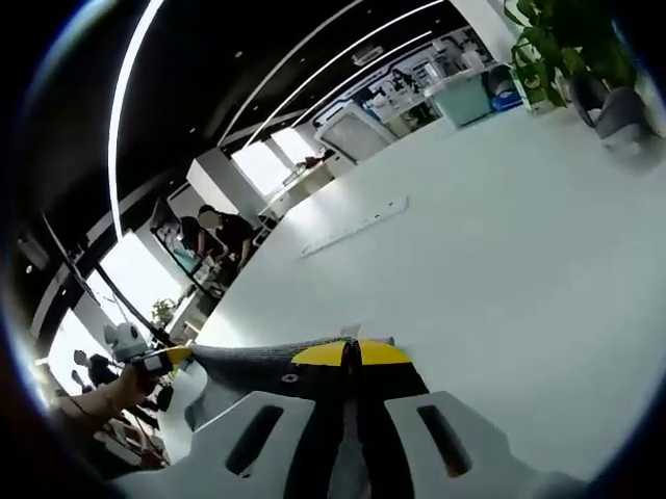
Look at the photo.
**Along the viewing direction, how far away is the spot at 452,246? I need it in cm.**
It's about 21.6 cm away.

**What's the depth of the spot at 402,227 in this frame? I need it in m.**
Roughly 0.313 m from the viewpoint.

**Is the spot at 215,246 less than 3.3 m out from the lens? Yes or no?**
yes

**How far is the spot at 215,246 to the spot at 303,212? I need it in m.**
roughly 1.711 m

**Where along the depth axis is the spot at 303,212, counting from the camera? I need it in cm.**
Somewhere near 87.3 cm.

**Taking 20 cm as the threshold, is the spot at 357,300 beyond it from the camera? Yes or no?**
yes

